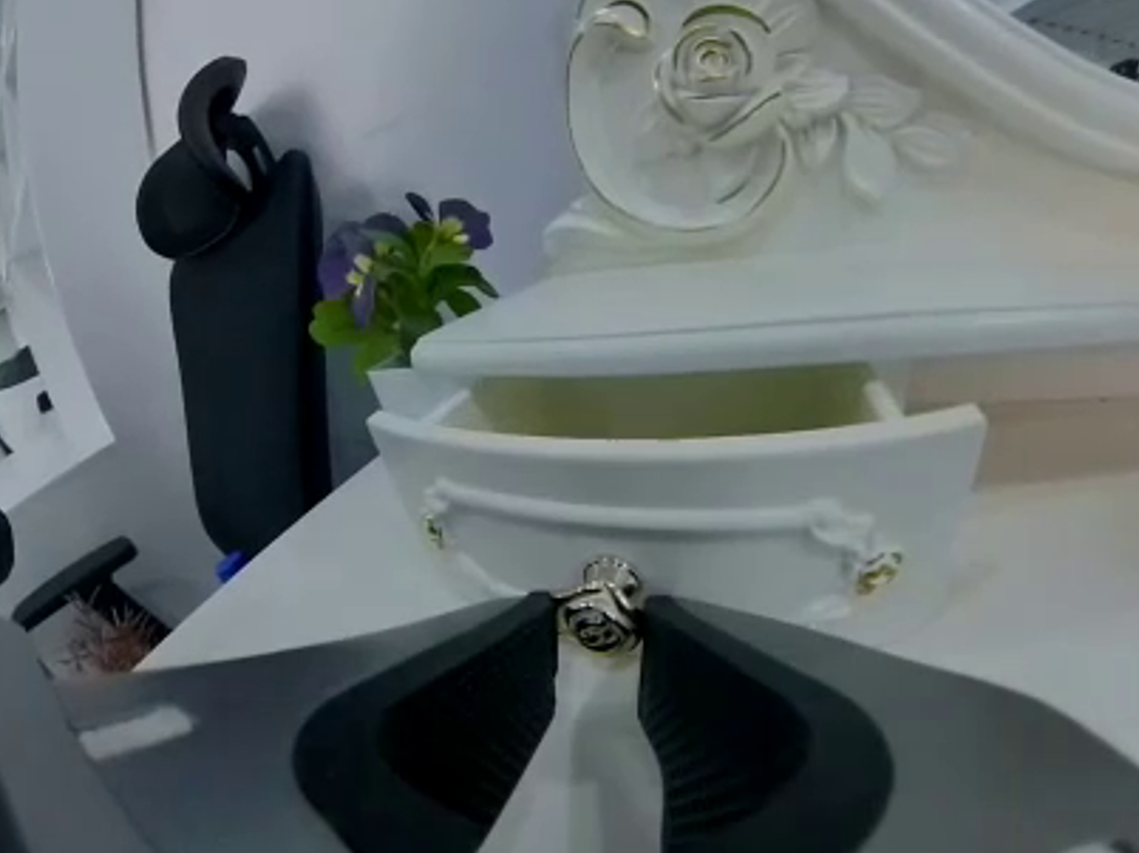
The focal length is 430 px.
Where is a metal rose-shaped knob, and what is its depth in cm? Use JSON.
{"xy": [604, 605], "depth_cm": 8.5}
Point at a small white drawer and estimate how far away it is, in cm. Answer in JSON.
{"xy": [684, 483], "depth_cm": 8.2}
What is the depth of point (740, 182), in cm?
20.3
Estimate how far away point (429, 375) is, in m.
0.16
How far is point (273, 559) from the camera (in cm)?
18.8
